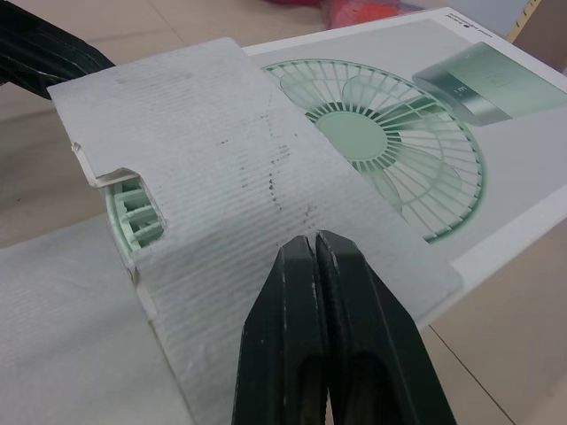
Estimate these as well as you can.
(1) What's the distance from my viewpoint to point (225,156)? No need to be exact.
Solution: 12 centimetres
(2) Let me check the distance from point (342,343) to point (246,246). No need to be exact.
Solution: 5 centimetres
(3) Camera distance of point (342,343)? No need to be exact.
Solution: 6 centimetres
(4) Depth estimate for point (246,246), please. No need to be exact.
Solution: 10 centimetres
